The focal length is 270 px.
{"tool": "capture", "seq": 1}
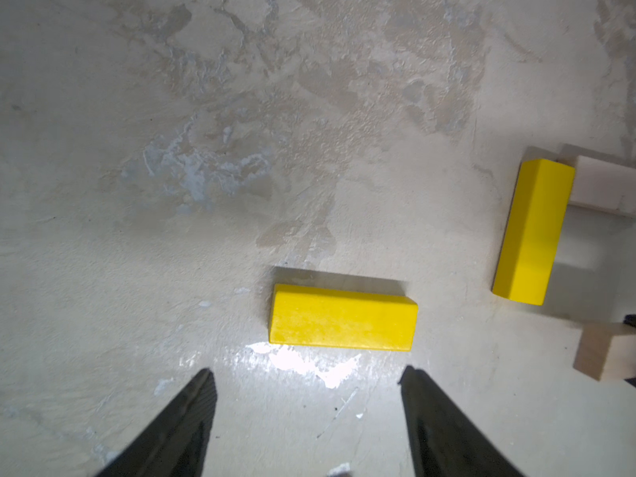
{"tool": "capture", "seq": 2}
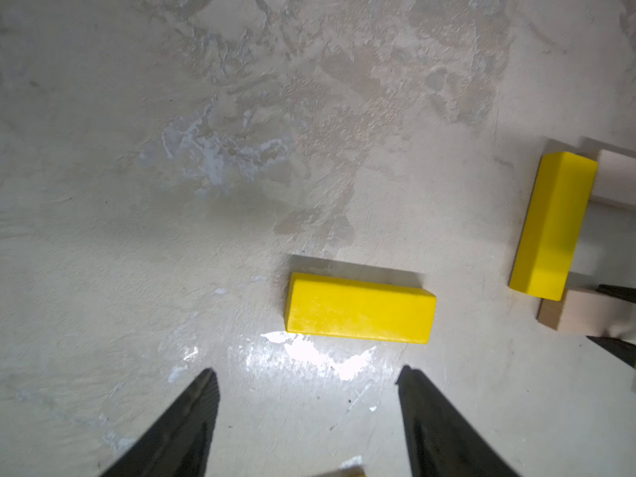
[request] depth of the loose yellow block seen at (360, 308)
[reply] approx. 15.9 centimetres
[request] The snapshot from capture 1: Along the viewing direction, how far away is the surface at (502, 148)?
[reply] approx. 18.5 centimetres
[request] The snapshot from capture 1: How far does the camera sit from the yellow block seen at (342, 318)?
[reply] approx. 16.2 centimetres
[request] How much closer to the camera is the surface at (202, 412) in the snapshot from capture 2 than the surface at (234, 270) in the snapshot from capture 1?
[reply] 7.9 centimetres
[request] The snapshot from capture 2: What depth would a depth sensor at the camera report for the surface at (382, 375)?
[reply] approx. 18.6 centimetres
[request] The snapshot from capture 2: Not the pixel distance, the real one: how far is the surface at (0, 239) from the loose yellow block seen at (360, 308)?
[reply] approx. 19.0 centimetres
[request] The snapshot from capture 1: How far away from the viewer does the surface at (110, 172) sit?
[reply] approx. 14.3 centimetres
